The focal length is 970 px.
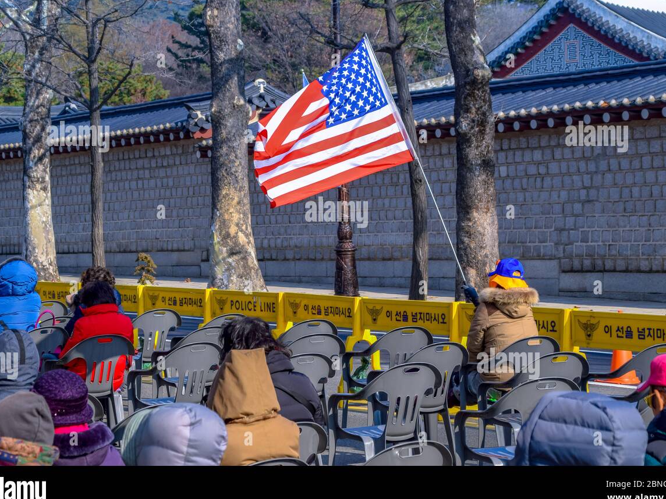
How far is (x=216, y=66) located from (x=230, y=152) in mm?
1303

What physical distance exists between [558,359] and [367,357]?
93.8 inches

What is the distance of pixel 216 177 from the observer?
14.7 m

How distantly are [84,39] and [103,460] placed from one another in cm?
5089

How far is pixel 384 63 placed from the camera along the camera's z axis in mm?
45280

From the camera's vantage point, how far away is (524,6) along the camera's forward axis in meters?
61.4

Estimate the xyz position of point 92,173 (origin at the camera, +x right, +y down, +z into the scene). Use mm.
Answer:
(-4488, -1420, 18159)

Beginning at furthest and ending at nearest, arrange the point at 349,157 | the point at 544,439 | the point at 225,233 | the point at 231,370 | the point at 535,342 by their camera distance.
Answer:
the point at 225,233 → the point at 349,157 → the point at 535,342 → the point at 231,370 → the point at 544,439

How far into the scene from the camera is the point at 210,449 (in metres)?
3.75

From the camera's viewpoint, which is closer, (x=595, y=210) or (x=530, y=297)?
(x=530, y=297)

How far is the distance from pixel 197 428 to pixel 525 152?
16108 millimetres

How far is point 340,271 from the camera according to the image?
57.4 feet

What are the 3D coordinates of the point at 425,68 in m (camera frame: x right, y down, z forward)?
(4.70, -9.15, 49.05)

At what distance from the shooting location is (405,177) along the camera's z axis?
2093 cm

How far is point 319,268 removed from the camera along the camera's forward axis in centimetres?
2259

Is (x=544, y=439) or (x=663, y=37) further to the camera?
(x=663, y=37)

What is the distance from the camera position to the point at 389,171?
2125 cm

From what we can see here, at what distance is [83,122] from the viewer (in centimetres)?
2955

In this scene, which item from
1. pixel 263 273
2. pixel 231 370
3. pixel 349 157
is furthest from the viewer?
pixel 263 273

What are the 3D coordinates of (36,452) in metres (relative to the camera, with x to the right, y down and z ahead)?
(-1.10, 0.76, 3.63)

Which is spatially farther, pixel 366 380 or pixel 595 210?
pixel 595 210

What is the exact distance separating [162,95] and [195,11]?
4789 mm

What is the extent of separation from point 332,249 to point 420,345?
1432 centimetres
